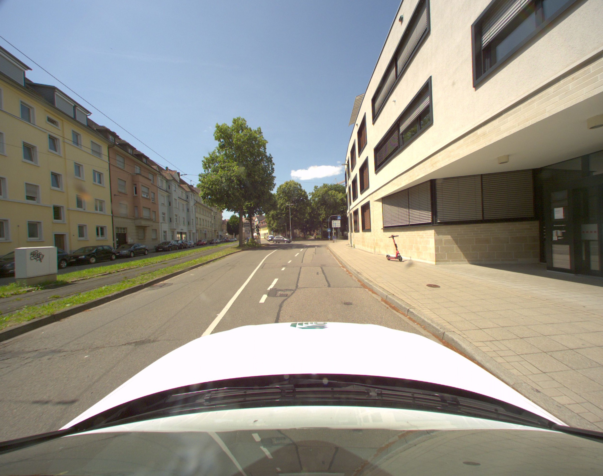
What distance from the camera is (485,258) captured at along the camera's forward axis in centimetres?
846

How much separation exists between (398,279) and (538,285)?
9.70 ft

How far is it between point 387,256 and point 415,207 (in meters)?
2.64

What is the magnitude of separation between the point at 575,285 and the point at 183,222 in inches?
2380

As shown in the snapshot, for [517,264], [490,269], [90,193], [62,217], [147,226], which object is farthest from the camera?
[147,226]

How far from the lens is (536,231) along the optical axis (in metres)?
7.99

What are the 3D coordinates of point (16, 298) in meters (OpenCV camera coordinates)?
(-9.14, 1.92, 7.14)

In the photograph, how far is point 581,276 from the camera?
5.56 meters

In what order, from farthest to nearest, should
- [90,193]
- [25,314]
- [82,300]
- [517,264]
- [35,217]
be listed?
[90,193]
[35,217]
[517,264]
[82,300]
[25,314]

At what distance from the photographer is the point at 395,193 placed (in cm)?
1161

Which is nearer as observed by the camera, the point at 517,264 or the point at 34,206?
the point at 517,264

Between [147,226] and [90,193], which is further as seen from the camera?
[147,226]

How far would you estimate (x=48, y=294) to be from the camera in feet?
24.5

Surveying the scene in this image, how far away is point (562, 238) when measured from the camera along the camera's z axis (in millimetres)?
6195

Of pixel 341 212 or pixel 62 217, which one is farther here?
pixel 341 212

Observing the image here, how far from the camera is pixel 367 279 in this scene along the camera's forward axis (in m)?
7.21

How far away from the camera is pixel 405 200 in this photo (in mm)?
10856

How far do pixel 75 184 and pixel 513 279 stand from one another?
32889 millimetres

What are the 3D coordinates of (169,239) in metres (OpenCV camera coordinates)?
(-26.85, 0.46, 44.42)

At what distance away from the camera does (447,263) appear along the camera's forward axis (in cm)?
865

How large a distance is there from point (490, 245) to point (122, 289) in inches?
500

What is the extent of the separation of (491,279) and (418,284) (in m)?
1.78

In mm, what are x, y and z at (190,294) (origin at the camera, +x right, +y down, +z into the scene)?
(-3275, 1617, 6413)
